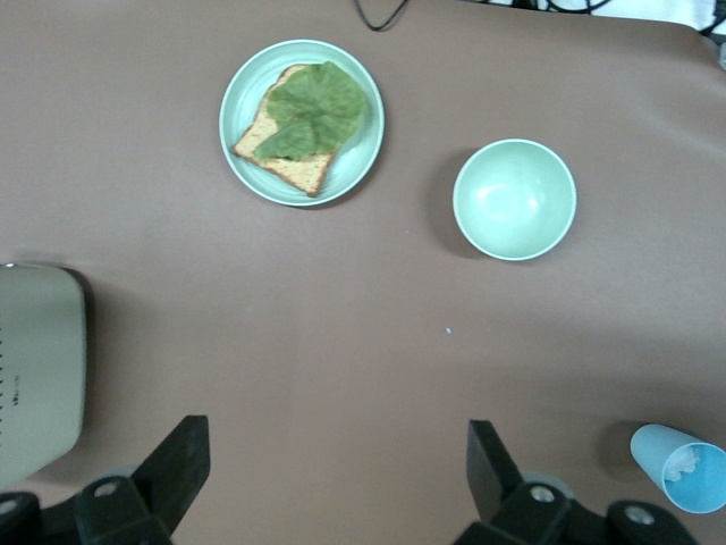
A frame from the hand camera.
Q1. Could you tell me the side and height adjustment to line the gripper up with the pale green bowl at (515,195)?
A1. 19.0 centimetres right and 12.8 centimetres up, roughly.

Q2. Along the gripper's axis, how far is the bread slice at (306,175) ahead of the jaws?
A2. 38.0 centimetres ahead.

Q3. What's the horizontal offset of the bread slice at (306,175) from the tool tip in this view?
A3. My estimate is 6.2 centimetres left.

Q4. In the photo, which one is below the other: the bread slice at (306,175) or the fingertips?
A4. The fingertips appear below the bread slice at (306,175) in the photo.

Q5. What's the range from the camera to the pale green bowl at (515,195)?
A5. I'd say 53.1 centimetres.

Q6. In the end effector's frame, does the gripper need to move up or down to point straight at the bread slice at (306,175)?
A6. It's up.

